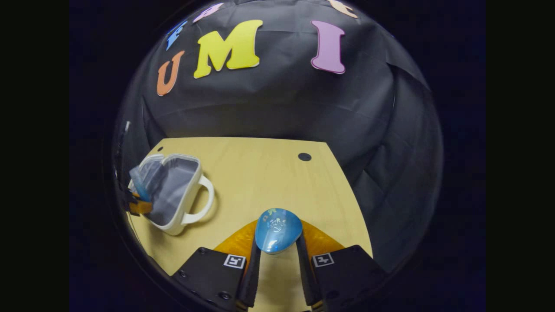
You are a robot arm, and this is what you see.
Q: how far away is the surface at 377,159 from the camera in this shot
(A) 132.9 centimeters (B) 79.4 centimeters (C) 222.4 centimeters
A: B
